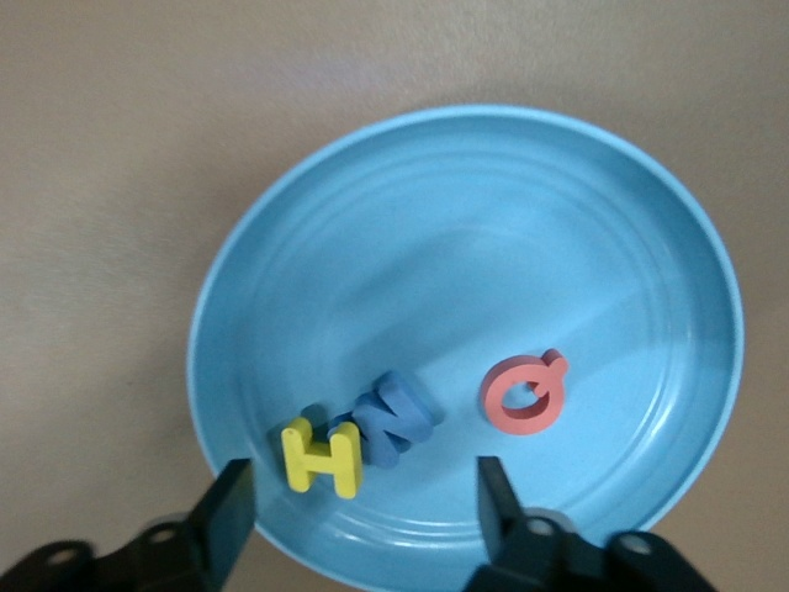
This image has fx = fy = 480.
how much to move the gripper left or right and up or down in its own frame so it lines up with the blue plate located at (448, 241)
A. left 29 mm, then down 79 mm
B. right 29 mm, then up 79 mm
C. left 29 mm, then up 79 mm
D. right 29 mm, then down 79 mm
B
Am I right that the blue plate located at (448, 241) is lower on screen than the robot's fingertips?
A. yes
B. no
B
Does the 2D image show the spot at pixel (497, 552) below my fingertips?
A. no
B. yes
B
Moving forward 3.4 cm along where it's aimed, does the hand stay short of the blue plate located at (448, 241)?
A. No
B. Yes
A
